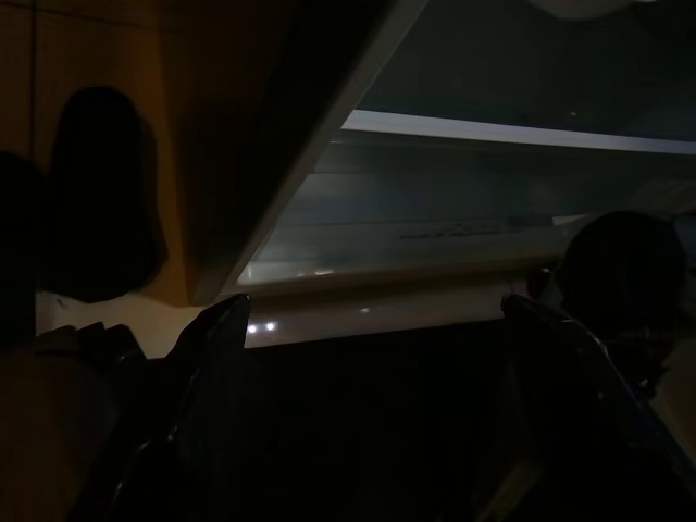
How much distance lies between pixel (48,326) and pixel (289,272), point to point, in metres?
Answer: around 0.229 m
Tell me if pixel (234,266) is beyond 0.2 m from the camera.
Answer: yes
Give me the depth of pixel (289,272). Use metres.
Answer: around 0.462 m
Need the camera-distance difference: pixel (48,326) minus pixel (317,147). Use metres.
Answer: around 0.225 m
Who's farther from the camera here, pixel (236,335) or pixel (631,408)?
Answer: pixel (236,335)
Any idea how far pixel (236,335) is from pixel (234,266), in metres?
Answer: around 0.260 m
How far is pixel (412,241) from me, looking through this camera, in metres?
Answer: around 0.467 m
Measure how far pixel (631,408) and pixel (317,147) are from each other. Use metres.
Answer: around 0.143 m
